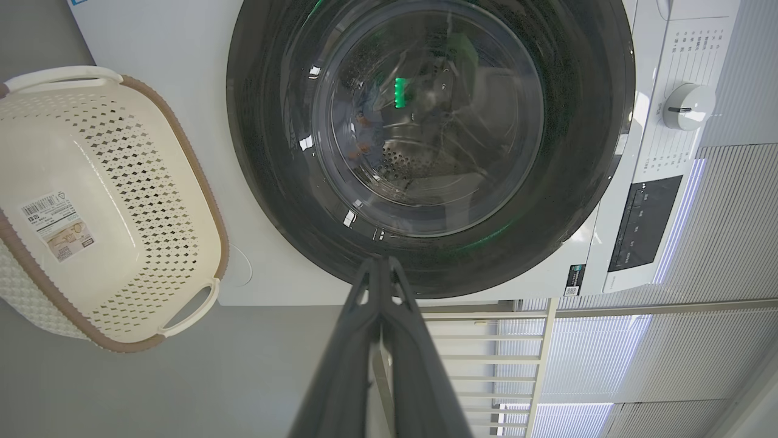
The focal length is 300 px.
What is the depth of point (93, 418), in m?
0.35
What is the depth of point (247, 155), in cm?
36.9
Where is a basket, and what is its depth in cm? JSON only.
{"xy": [140, 183], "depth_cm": 41.6}
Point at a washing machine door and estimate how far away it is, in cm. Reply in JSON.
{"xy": [426, 121], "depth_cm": 40.8}
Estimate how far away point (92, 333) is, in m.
0.27
